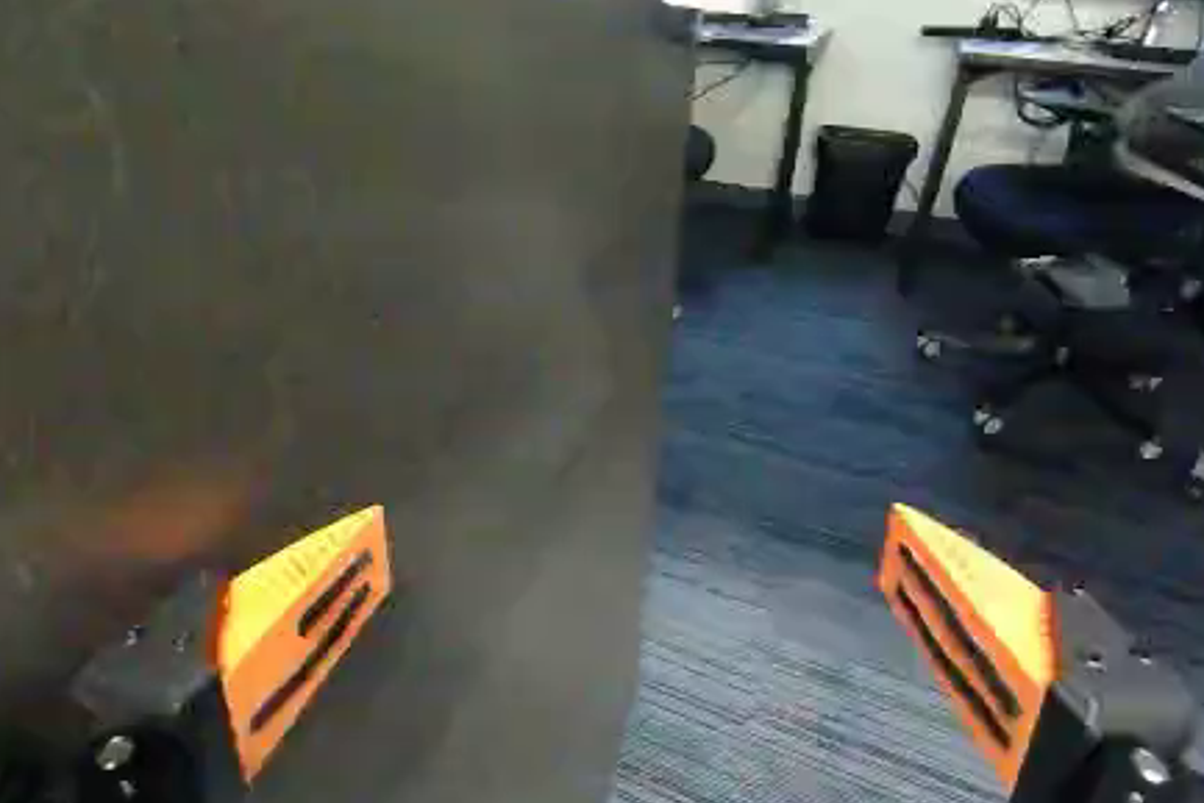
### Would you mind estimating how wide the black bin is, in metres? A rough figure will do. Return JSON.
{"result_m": 0.3}

